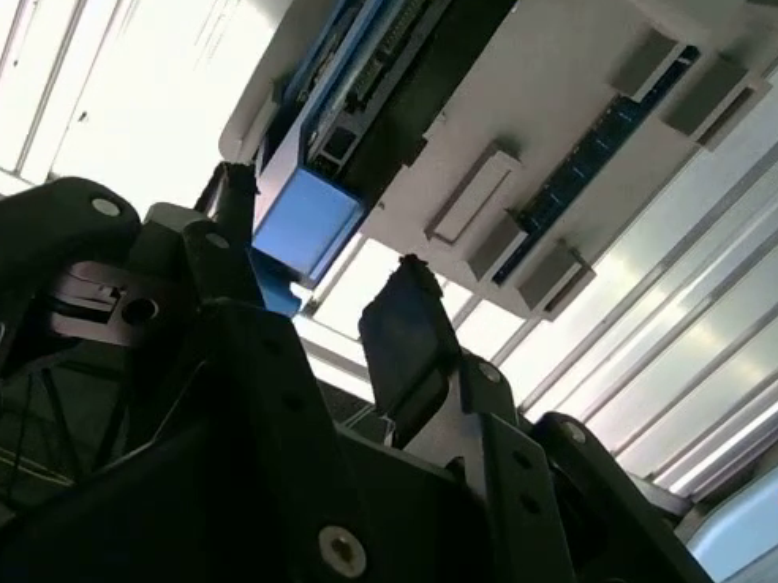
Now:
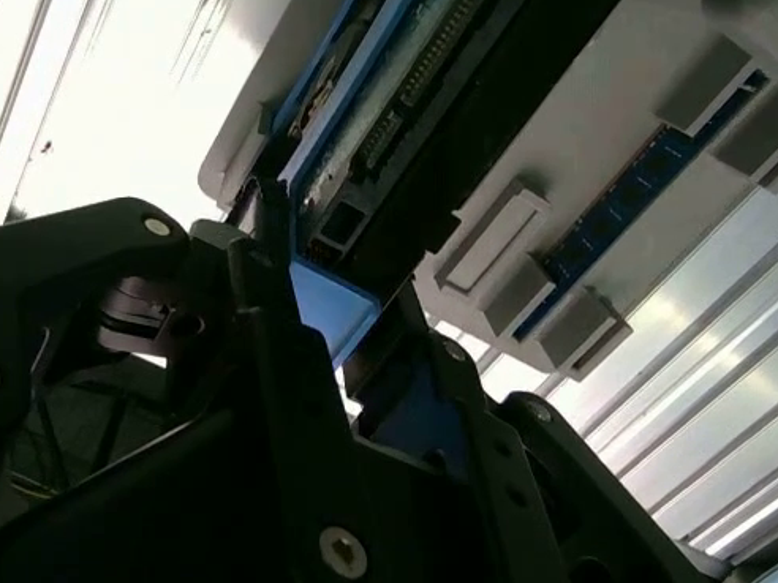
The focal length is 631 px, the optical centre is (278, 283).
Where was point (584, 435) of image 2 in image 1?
[558, 378]
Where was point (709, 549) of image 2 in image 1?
[671, 487]
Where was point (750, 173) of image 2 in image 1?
[689, 133]
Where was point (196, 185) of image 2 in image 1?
[217, 150]
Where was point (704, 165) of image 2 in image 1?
[655, 129]
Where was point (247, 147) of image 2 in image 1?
[262, 115]
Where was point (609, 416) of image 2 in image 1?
[579, 359]
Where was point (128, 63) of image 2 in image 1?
[156, 43]
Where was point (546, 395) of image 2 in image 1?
[523, 341]
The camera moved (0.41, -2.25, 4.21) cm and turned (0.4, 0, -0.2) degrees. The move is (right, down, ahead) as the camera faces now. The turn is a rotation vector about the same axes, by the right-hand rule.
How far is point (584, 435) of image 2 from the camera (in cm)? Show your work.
Same point in image 1: (558, 378)
Lens distortion: small
Corrected for the turn = (558, 378) rotated by (-0.4, 0, 0.2) degrees = (558, 383)
Disparity in y = 383 - 435 = -52 px
Pixels from centre = 383 - 283 = 100 px
Depth = (focal length * move down - pixels from centre * move ahead) / disparity = (631 * (-2.25) - 100 * 4.21) / (-52) = (-1419.75 - 421) / (-52) = -1840.75 / (-52) = 35.4 cm
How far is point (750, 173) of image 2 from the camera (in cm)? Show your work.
Same point in image 1: (689, 133)
Lens distortion: too large to triangulate
Estimated depth ~ 24.3 cm
